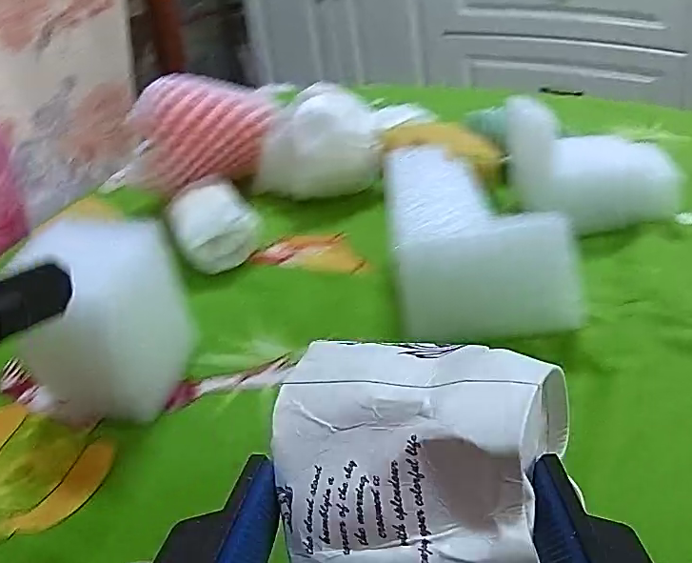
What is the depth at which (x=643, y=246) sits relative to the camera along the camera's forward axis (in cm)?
26.2

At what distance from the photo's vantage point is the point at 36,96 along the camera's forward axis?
677 mm

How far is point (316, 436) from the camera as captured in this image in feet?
0.372

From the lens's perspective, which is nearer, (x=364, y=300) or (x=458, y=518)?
(x=458, y=518)

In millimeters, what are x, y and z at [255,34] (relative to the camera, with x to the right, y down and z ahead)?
(-349, -917, 2037)

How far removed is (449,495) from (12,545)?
0.586 ft

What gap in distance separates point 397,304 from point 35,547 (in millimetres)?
180

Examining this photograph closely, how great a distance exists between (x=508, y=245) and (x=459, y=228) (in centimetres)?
1.8

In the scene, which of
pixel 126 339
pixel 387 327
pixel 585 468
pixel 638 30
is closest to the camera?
pixel 585 468

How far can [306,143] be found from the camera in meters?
0.320

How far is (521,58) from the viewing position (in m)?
1.608

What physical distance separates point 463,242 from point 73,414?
178mm

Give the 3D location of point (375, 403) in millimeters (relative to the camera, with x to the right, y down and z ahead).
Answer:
(6, 23, 112)

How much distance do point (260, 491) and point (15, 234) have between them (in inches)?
16.55

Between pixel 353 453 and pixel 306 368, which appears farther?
pixel 306 368

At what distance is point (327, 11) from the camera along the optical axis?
1845mm

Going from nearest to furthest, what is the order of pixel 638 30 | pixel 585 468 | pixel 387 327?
pixel 585 468
pixel 387 327
pixel 638 30

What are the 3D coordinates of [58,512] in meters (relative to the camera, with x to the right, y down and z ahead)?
(-0.111, 0.084, 0.190)

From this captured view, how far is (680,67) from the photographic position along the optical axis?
4.472ft

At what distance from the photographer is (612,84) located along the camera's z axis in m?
1.500

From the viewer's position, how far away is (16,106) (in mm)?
646

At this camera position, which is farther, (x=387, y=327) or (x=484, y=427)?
(x=387, y=327)

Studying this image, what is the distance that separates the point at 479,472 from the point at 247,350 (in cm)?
16.6
